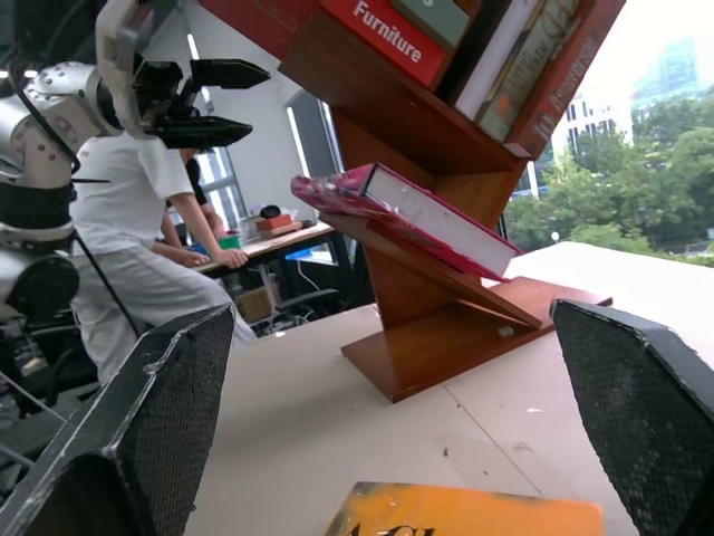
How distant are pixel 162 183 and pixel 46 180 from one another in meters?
0.918

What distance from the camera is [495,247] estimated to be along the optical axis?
0.361 metres

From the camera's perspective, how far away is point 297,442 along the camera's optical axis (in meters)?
0.406

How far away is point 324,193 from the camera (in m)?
0.398

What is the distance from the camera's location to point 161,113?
39.8cm

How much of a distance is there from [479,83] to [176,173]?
3.554 ft

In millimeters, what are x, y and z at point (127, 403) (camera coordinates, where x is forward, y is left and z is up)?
(62, 32, -19)

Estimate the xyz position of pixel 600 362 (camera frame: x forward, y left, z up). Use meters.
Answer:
(0.082, -0.047, -0.018)

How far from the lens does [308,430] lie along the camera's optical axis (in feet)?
1.376

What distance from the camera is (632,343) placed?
0.240 ft

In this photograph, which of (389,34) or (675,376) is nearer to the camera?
(675,376)

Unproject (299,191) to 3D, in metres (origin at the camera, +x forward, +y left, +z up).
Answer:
(0.450, 0.054, 0.079)

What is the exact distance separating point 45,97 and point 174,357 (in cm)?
42.3

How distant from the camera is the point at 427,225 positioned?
1.118ft

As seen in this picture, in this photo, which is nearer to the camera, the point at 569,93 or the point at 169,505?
the point at 169,505

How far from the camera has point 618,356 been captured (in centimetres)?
7.7

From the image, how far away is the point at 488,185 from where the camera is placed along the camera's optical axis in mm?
462

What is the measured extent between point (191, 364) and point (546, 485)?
0.918 feet

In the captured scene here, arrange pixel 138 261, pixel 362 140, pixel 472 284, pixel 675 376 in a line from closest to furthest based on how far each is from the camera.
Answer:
pixel 675 376 < pixel 472 284 < pixel 362 140 < pixel 138 261

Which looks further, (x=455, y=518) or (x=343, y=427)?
(x=343, y=427)

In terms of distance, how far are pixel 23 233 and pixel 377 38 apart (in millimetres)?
363

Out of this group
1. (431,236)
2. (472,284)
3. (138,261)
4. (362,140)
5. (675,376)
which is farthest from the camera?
(138,261)

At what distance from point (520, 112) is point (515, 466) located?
30.8 cm
